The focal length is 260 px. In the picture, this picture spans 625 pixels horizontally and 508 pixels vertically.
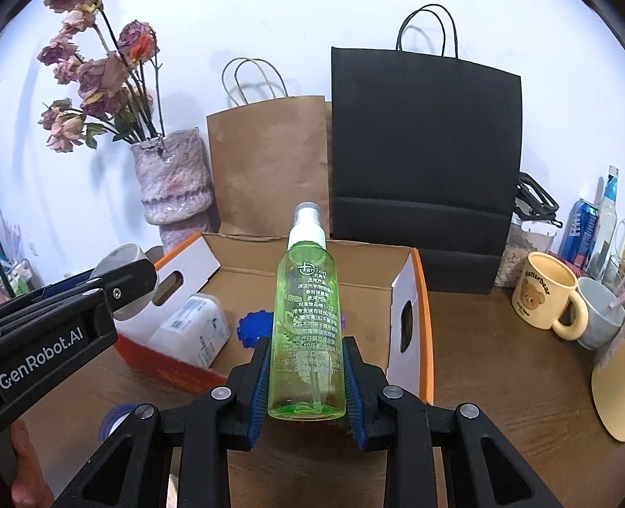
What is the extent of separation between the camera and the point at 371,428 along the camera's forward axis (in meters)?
0.06

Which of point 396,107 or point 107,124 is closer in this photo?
point 396,107

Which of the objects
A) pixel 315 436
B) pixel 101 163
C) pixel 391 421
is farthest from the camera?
pixel 101 163

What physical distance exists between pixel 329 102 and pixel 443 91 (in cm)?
16.3

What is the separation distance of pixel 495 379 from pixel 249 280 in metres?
0.36

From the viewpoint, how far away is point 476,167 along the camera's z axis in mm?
264

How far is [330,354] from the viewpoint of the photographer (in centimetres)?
9.4

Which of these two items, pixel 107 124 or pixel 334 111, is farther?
pixel 107 124

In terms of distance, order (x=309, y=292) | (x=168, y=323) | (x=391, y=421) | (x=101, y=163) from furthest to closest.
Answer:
(x=101, y=163)
(x=168, y=323)
(x=309, y=292)
(x=391, y=421)

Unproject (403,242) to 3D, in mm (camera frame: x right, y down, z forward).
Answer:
(120, -16, 330)

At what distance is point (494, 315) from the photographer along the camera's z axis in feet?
0.94

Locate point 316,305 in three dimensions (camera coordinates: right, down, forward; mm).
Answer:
(2, 21, 107)

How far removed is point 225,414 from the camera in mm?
64

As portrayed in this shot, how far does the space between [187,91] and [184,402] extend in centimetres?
49.4

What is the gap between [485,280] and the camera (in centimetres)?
32.2

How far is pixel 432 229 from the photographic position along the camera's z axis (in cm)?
31.3

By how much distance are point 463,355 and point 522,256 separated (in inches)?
7.87

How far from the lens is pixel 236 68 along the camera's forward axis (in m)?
0.32

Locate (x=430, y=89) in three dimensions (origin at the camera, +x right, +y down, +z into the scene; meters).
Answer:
(0.137, -0.196, 0.239)

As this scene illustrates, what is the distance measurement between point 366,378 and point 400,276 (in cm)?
26.9

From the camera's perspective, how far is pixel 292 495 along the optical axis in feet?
0.43

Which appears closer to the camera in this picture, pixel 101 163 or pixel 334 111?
pixel 334 111

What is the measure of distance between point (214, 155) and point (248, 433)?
0.43 meters
